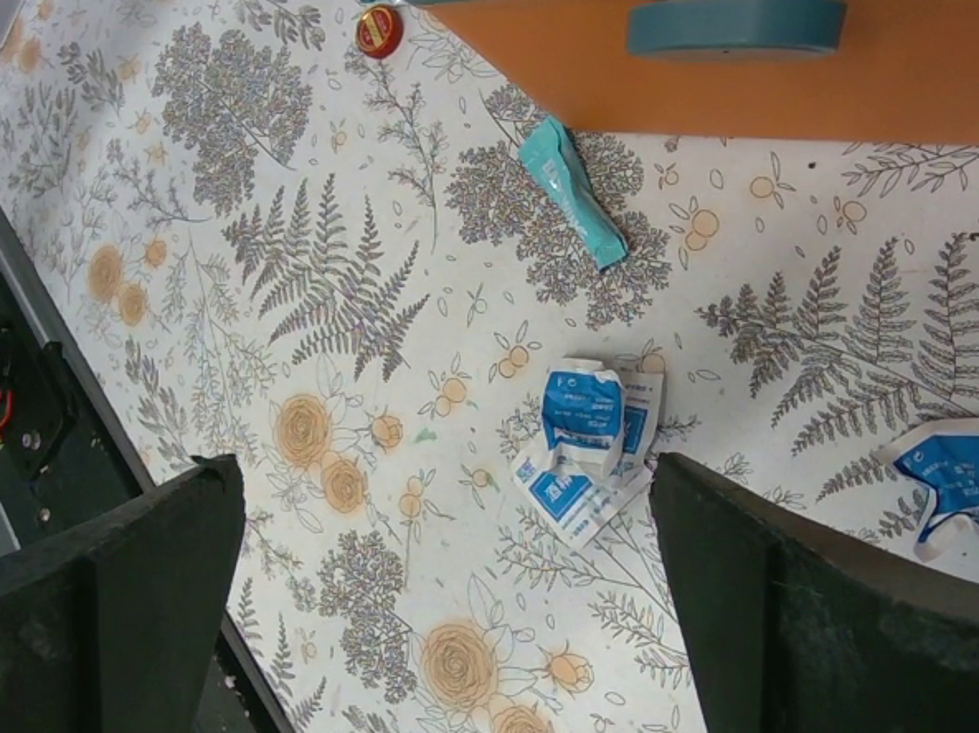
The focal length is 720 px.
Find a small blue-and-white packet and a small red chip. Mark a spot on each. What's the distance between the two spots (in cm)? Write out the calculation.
Small blue-and-white packet: pixel (961, 454), depth: about 23.2 cm
Small red chip: pixel (378, 27), depth: about 37.1 cm
Gap in the image plane: about 29.3 cm
Depth gap = 37.1 - 23.2 = 13.9 cm
Total distance = sqrt(gap in the image plane^2 + depth gap^2) = sqrt(29.3^2 + 13.9^2) = 32.4 cm
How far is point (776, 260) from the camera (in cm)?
27.0
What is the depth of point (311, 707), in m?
0.376
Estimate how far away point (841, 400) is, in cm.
25.6
